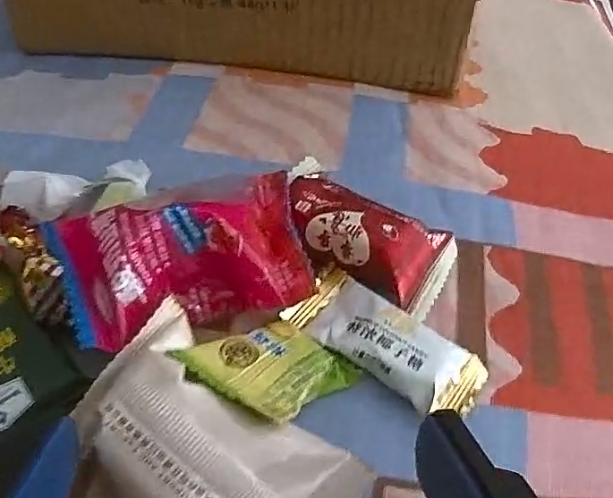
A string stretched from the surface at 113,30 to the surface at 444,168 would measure 17 cm.
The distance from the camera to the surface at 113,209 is 15 cm.
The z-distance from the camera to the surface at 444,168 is 21 cm.
